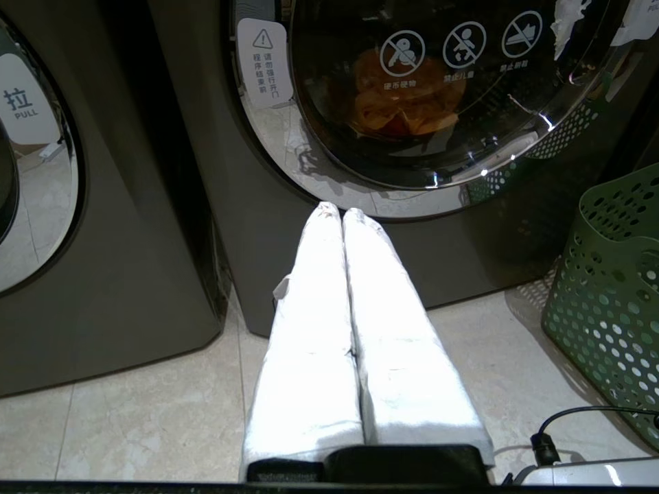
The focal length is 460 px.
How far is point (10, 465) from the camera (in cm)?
80.3
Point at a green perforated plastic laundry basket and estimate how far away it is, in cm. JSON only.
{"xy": [643, 306], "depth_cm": 61.4}
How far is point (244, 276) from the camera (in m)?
0.779
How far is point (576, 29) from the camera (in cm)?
55.3
